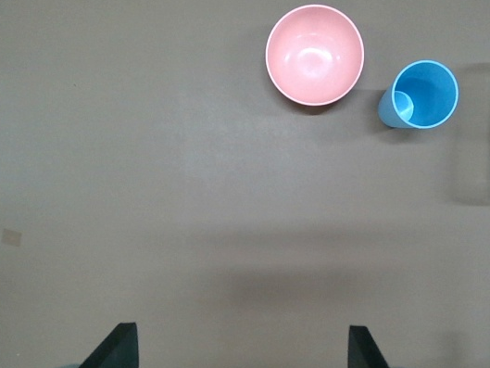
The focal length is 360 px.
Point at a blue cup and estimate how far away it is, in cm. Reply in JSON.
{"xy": [420, 99], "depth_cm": 51.3}
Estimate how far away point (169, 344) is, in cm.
57.9
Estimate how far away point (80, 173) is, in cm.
55.7
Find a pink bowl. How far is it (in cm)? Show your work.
Pixel: (314, 48)
Edges: (314, 5), (314, 105)
Size in the image = 105 - 5 = 100 px
Real size: about 13.2 cm
Depth = focal length * real size / size in the image = 360 * 13.2 / 100 = 47.5 cm
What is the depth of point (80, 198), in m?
0.56
